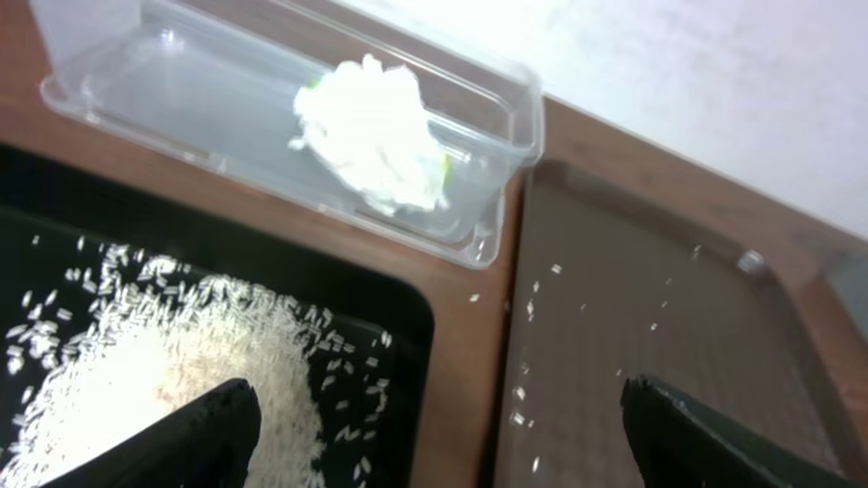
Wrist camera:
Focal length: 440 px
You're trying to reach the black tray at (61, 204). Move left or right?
left
